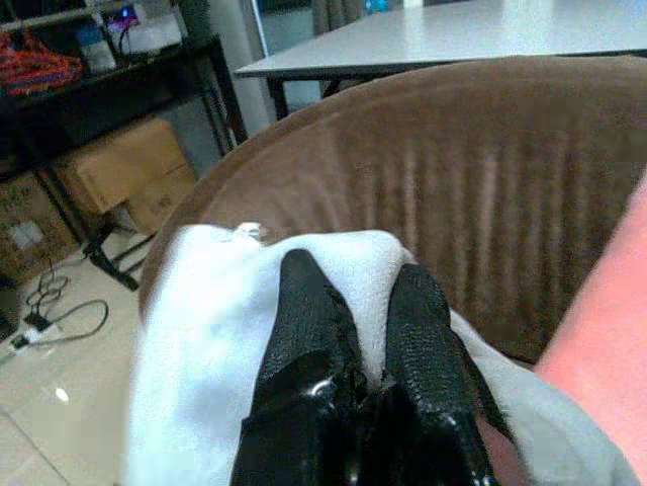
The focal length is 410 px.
What distance separates the surface at x=486, y=146 from the surface at x=18, y=34?

147.2 centimeters

What distance separates the surface at x=599, y=399 from the surface at x=597, y=150?

28.0 centimeters

What distance separates the surface at x=1, y=68 from the surface at x=607, y=388?

166.9 centimeters

How far does the surface at x=486, y=146 lie from the point of view of this shot?

52.7 centimeters

The surface at x=599, y=399: more than 21 centimeters from the lens or not? Yes or no?

yes

Which is nearer to the camera, would you say: the surface at x=607, y=388 or the surface at x=1, y=68?

the surface at x=607, y=388

I'd like the distance from the camera to the surface at x=597, y=150.

46.7 centimeters

quick check: the surface at x=18, y=34 or the surface at x=624, y=106 closer to cam?

the surface at x=624, y=106

